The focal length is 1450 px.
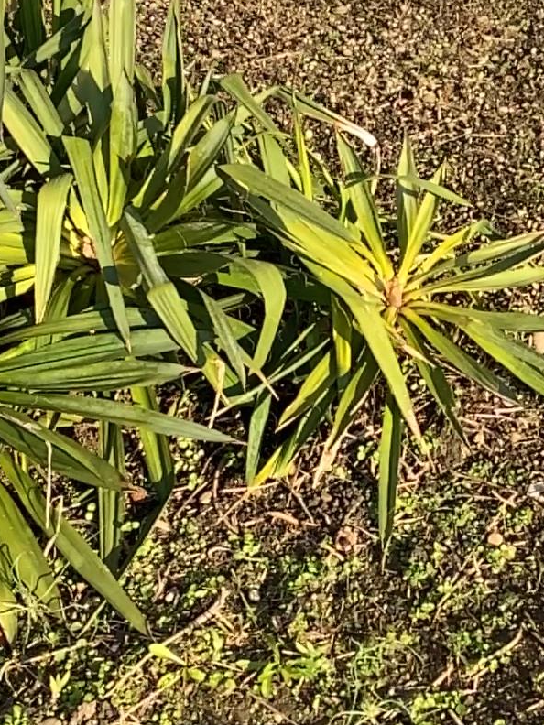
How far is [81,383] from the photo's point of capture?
2183mm

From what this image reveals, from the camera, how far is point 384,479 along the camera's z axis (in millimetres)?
2105

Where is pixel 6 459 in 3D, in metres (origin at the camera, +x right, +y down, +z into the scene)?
(-0.38, 0.14, 2.15)

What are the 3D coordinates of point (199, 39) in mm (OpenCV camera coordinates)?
(-180, -803, 3642)

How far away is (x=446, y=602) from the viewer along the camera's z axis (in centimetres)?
190

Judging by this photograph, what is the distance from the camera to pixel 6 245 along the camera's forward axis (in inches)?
87.3

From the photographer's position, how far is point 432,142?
3027mm

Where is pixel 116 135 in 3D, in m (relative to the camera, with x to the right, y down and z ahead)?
(-0.24, -0.35, 2.25)

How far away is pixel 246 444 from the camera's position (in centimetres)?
216

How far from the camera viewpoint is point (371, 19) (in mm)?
3705

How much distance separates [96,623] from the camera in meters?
1.95

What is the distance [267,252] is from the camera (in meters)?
2.40
